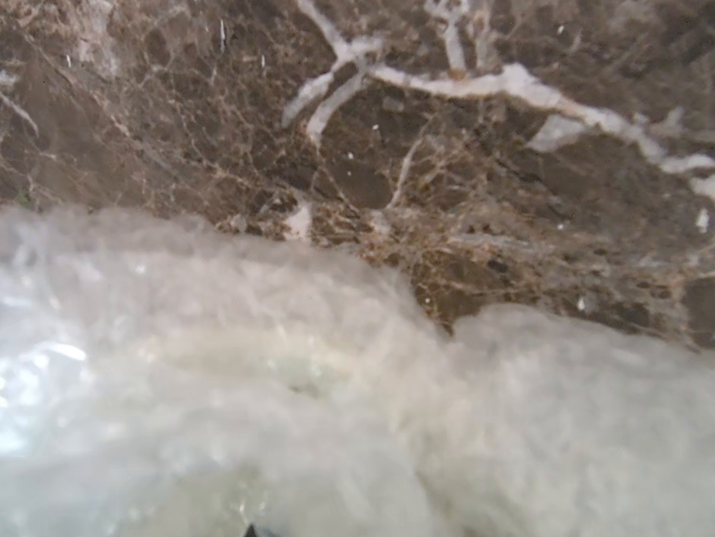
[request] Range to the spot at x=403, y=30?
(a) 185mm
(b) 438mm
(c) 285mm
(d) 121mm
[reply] d
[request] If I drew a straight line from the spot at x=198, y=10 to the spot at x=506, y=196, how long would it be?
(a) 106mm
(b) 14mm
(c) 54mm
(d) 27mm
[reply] a
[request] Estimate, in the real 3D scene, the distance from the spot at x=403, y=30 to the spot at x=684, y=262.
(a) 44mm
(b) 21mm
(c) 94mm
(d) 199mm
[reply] c
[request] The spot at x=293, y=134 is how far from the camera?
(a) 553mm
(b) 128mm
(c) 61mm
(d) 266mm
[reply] b
